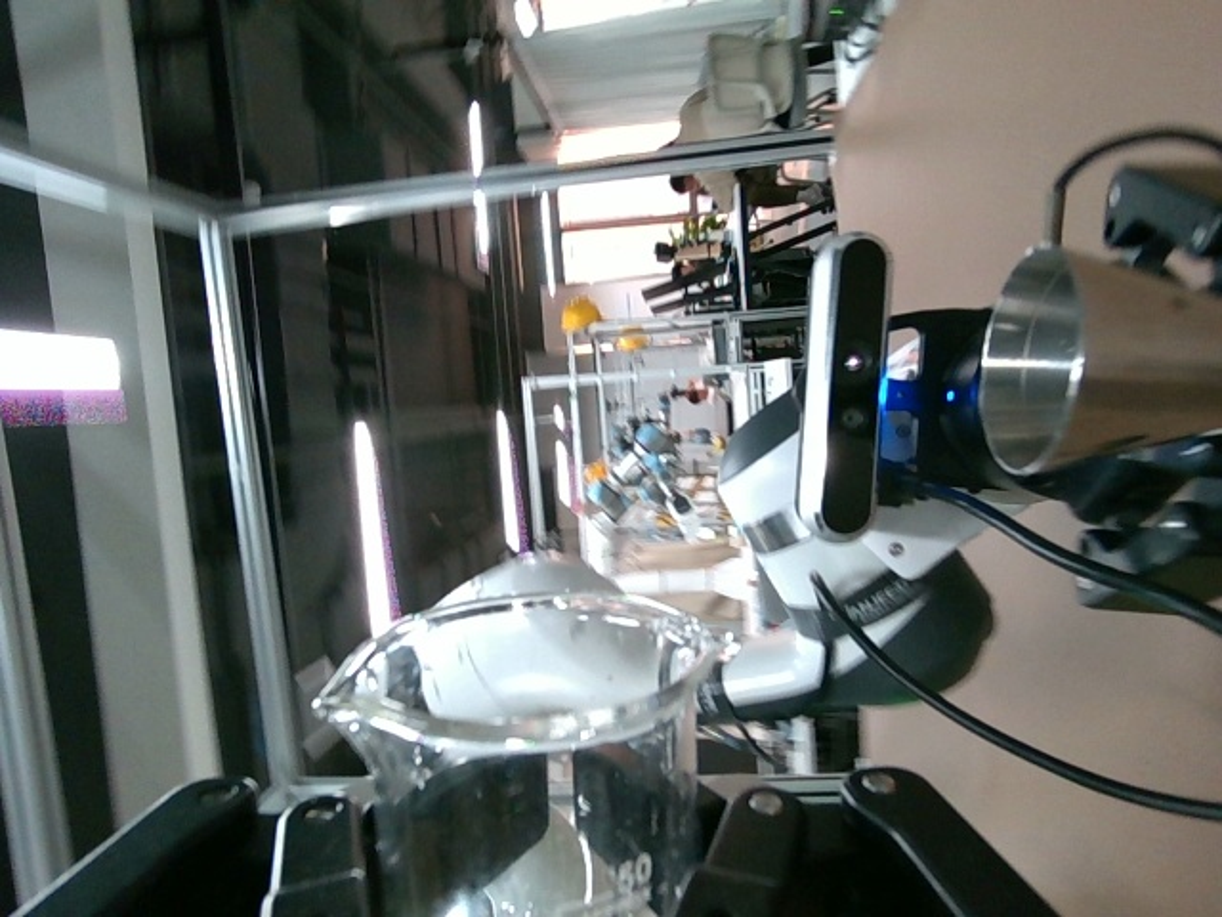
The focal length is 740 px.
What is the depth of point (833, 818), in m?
0.10
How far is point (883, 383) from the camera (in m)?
0.23
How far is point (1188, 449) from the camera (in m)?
0.20
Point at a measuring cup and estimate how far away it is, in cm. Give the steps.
Location: (520, 726)
Endpoints: (361, 755), (694, 755)
Span in the image = 694 - 361 = 333 px
Physical span ≈ 5.0 cm
Distance = focal length × physical span / span in the image = 740 × 5.0 / 333 = 11.1 cm
